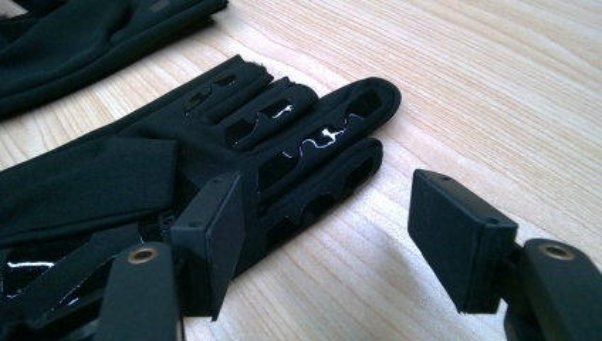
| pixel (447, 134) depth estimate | 0.143 metres |
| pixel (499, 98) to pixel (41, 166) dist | 0.214 metres |
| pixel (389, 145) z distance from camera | 0.142 metres |
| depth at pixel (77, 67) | 0.173 metres |
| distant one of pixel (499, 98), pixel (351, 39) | pixel (351, 39) |
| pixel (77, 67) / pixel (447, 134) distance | 0.201 metres |
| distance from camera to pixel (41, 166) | 0.133 metres |
